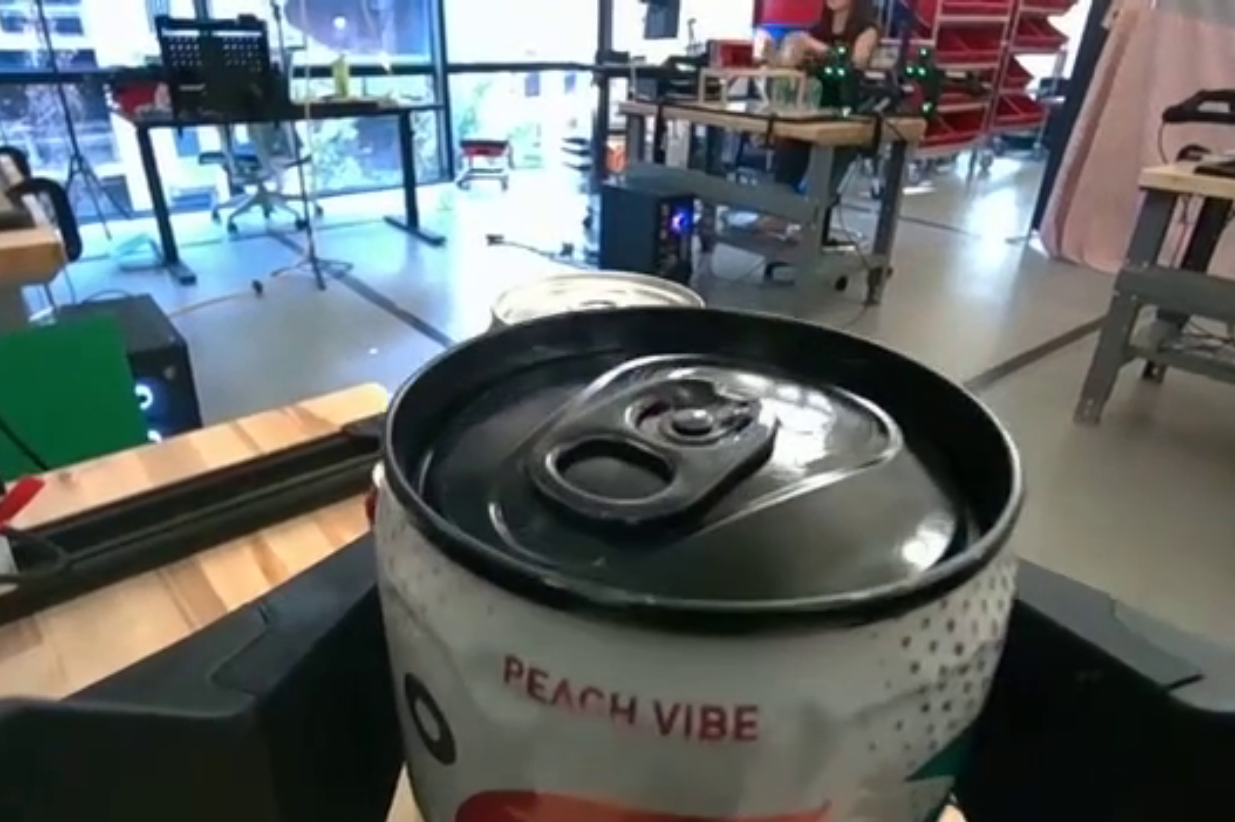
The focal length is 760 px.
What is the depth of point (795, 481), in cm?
7.5
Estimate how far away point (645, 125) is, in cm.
356.6
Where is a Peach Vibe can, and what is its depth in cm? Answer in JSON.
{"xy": [699, 586], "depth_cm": 6.2}
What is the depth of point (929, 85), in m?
3.227
